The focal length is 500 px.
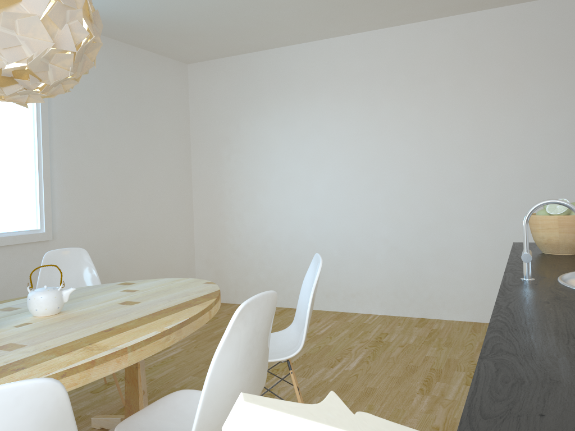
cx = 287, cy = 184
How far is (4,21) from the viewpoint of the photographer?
1617mm

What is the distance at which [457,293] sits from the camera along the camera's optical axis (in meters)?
4.40

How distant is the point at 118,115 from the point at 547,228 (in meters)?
3.95

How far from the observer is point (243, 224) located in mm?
5368

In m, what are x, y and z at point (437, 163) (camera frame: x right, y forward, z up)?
(1.35, 4.47, 0.19)

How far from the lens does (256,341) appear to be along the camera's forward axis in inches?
60.6

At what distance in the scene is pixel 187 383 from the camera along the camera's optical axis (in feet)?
10.5

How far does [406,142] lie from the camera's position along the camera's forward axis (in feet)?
15.1

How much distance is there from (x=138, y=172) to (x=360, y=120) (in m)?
2.23

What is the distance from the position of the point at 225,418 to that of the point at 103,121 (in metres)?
3.61

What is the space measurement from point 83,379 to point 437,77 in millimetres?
3886

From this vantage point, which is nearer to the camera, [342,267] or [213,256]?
[342,267]

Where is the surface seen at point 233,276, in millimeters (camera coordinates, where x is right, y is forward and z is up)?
(-586, 5430, -1014)

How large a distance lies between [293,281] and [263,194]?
96cm

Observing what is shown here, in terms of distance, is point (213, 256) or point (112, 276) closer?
point (112, 276)

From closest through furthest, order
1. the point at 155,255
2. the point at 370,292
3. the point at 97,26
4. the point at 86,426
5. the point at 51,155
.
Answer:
1. the point at 97,26
2. the point at 86,426
3. the point at 51,155
4. the point at 370,292
5. the point at 155,255

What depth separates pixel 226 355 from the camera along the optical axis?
143cm

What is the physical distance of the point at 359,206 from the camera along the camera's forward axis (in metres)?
4.80

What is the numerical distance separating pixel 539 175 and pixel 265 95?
272 centimetres

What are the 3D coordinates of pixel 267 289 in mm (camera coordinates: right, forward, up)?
(-210, 5245, -1116)

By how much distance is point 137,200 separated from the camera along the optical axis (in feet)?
16.0

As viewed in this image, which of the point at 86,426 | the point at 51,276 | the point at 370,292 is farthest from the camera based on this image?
the point at 370,292

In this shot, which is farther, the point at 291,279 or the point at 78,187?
the point at 291,279
